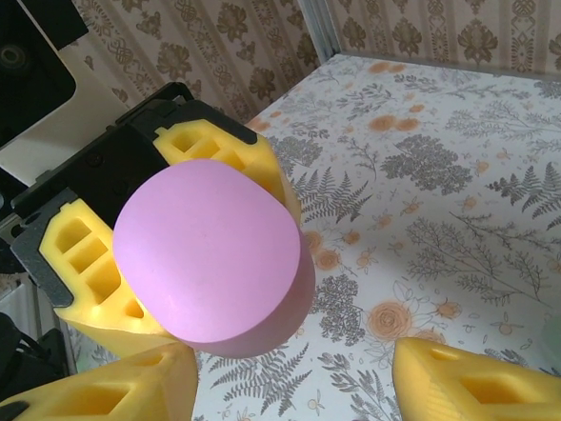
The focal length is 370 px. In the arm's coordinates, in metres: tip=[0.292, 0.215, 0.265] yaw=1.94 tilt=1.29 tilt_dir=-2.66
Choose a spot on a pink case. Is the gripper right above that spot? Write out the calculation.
Pink case: at (213, 255)
Going straight down, the gripper lands at: (296, 356)
Gap right in the image ≈ -0.008 m
Gap up in the image ≈ 0.012 m
Image right, in the arm's axes = (cos(yaw), sin(yaw)) = (cos(1.94), sin(1.94)) = (-0.361, 0.933)
Image up, in the arm's axes = (-sin(yaw), cos(yaw)) = (-0.933, -0.361)
Move = gap right · image right + gap up · image up = -0.008 · (-0.361, 0.933) + 0.012 · (-0.933, -0.361) = (-0.008, -0.012) m
Goal = tip + move = (0.292, 0.215) + (-0.008, -0.012) = (0.284, 0.203) m
Length of the move = √((-0.008)² + (-0.012)²) = 0.014 m
Lined up (within 0.02 m)? 0.014 < 0.02, so yes
